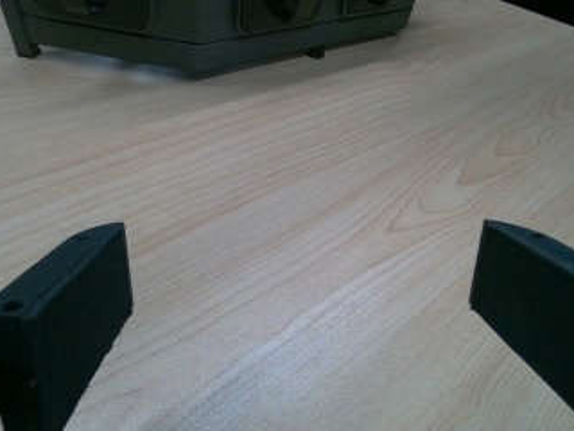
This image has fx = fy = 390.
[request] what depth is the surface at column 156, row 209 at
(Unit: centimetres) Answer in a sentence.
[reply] Looking through the camera, the surface at column 156, row 209 is about 20.2 cm away.
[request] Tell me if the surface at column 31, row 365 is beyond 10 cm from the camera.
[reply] no
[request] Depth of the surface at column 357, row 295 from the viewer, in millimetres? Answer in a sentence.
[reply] The surface at column 357, row 295 appears at a camera distance of 185 mm.
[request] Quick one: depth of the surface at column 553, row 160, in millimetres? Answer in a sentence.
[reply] The distance between the lens and the surface at column 553, row 160 is 303 mm.
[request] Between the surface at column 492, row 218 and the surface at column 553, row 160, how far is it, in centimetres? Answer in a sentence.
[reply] Going straight from the surface at column 553, row 160 to the surface at column 492, row 218 covers 10.5 cm.
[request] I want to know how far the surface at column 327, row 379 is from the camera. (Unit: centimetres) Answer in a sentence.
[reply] In camera coordinates, the surface at column 327, row 379 has a depth of 15.3 cm.
